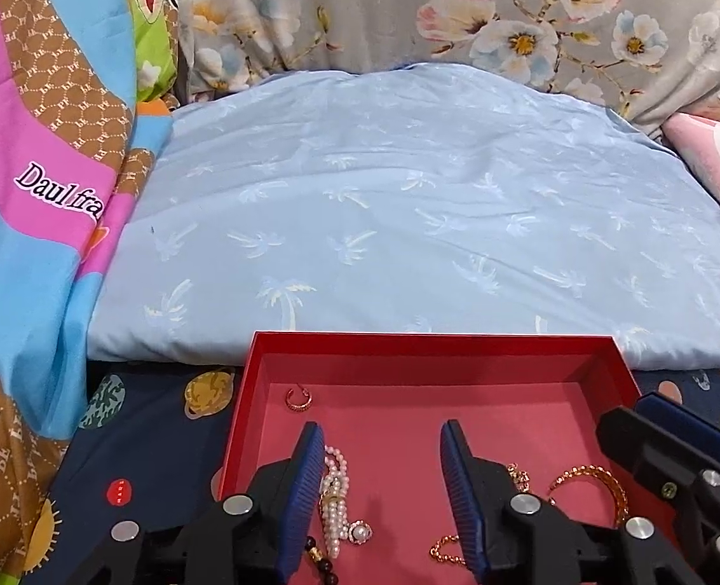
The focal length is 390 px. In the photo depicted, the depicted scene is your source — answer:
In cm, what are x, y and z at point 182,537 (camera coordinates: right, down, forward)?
(-3.9, 5.1, 6.6)

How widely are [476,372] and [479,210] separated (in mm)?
201

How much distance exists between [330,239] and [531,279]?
173 millimetres

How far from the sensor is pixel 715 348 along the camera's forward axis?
9.91 inches

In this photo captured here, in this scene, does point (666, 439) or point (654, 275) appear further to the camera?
point (654, 275)

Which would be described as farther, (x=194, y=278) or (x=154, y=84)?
(x=154, y=84)

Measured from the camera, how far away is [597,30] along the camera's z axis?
26.19 inches

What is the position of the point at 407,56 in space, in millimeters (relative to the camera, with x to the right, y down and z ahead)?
(106, -582, 828)

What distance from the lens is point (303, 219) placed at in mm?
352

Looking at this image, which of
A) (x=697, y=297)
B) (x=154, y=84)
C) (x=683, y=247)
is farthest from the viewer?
(x=154, y=84)

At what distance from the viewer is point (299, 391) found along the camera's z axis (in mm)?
251

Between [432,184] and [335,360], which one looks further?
[432,184]

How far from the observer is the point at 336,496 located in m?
0.188

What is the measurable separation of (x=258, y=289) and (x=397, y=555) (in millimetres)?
200

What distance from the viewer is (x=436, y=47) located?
2.631ft

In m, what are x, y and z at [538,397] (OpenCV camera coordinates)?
(0.127, 0.073, 0.250)

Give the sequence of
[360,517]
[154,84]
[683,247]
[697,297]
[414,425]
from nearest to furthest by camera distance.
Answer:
[360,517] < [414,425] < [697,297] < [683,247] < [154,84]

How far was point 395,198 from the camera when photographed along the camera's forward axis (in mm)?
393

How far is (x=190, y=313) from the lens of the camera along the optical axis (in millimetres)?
259

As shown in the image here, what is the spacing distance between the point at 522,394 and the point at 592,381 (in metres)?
0.057

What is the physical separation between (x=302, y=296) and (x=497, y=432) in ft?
0.536

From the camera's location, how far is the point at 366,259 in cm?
31.3

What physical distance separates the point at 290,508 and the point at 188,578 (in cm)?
3.0
